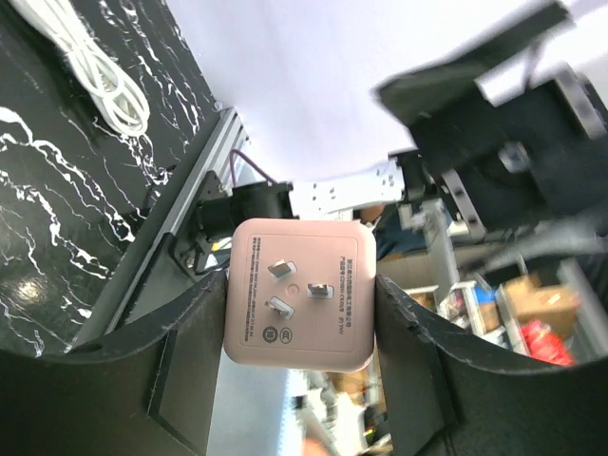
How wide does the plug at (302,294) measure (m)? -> 0.054 meters
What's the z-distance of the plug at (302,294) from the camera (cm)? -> 13.9 centimeters
